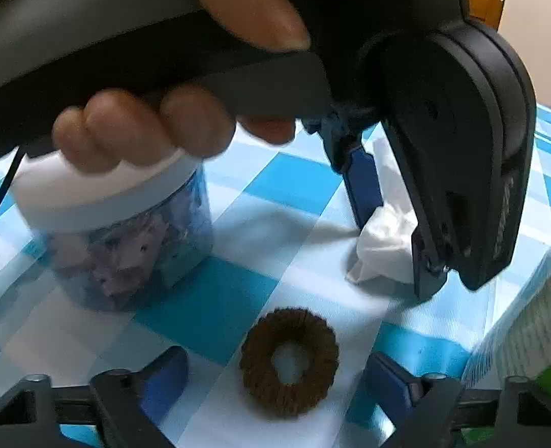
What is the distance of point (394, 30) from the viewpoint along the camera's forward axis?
7.7 centimetres

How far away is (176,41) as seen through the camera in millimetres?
84

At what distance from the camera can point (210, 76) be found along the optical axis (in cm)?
9.6

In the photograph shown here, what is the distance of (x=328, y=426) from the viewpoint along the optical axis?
0.458 feet

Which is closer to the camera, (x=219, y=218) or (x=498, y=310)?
(x=498, y=310)

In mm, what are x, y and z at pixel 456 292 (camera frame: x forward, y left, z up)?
(193, -102, -36)

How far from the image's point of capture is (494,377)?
4.60 inches

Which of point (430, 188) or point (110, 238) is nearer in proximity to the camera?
point (430, 188)

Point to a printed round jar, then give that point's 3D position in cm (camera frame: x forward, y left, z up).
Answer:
[123, 245], at (15.7, 6.7, -0.8)

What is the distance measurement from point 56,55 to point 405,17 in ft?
0.28

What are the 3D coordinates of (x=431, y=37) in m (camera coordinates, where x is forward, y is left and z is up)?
(0.072, -0.034, 0.043)

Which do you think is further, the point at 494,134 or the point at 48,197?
the point at 48,197

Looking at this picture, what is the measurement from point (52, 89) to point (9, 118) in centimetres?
1.7

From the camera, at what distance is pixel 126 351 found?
0.540ft

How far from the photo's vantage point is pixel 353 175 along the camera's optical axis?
0.20 metres

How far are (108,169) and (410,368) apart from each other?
151 millimetres

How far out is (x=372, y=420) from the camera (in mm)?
141

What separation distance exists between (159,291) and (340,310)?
0.305 ft

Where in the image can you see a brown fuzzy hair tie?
(289, 369)
